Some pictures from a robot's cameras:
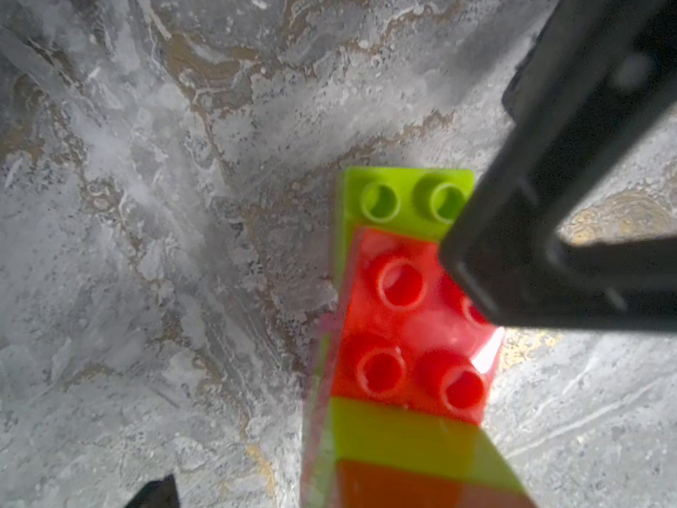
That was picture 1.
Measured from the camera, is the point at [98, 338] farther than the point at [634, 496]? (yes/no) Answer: no
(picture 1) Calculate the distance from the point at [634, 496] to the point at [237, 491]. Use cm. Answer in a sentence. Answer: It comes to 14.6 cm.
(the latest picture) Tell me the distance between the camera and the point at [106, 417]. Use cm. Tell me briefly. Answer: Approximately 13.5 cm.
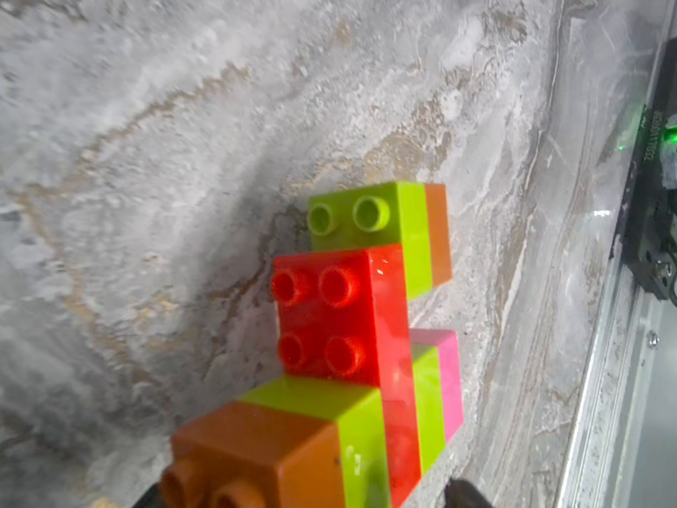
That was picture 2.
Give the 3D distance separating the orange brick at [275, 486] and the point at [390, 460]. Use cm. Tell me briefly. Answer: Somewhere around 3.8 cm.
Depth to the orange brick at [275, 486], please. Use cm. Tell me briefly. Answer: Somewhere near 6.9 cm.
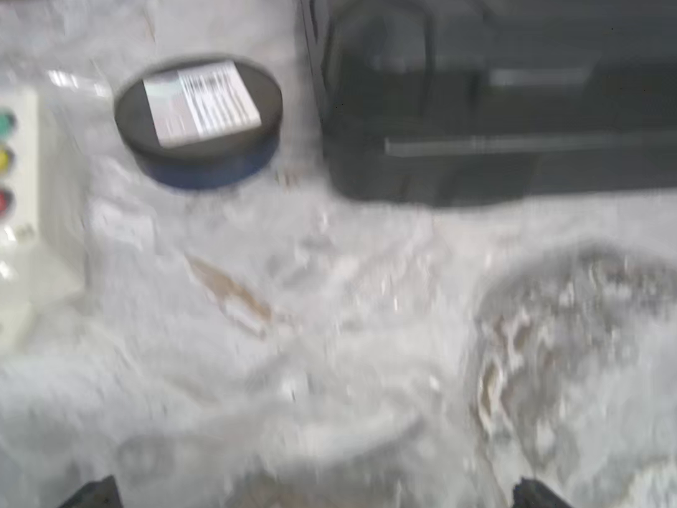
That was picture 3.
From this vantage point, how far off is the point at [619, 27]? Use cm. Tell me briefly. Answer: 15.2 cm or so.
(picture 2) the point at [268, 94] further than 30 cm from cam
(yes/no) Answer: no
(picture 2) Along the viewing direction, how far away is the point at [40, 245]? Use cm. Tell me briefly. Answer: 9.6 cm from the camera.
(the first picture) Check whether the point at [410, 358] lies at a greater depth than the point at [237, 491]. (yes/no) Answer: no
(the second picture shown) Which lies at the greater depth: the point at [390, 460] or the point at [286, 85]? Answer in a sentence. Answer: The point at [286, 85] is deeper.
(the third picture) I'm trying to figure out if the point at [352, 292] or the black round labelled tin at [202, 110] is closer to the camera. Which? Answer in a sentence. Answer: The point at [352, 292] is in front.
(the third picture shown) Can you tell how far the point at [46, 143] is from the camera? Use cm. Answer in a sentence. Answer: I'd say 16.0 cm.
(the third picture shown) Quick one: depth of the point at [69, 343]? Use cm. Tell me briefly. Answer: Estimated at 14.8 cm.
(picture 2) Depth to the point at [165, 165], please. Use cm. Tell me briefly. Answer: 11.4 cm from the camera.
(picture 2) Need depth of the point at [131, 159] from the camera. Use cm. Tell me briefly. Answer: About 10.9 cm.
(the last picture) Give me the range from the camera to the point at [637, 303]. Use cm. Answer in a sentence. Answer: I'd say 17.4 cm.
